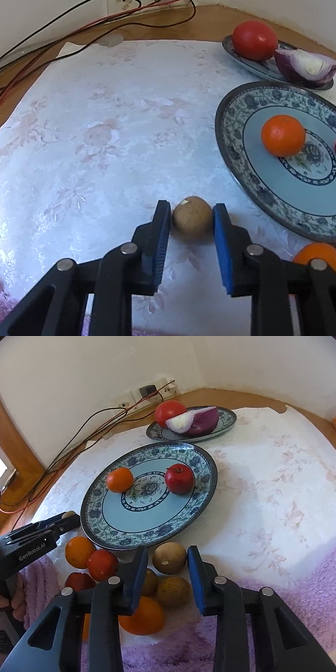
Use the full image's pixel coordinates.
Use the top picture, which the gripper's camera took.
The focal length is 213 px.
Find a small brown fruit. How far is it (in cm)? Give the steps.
Pixel: (191, 218)
Opposite edges: (192, 195), (192, 242)
Size in the image = 242 - 195 = 47 px
Actual size: about 2.6 cm
Distance from the camera = focal length * actual size / size in the image = 213 * 2.6 / 47 = 11.8 cm
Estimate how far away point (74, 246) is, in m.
0.11
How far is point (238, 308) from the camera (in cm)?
9.4
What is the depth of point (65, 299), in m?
0.05
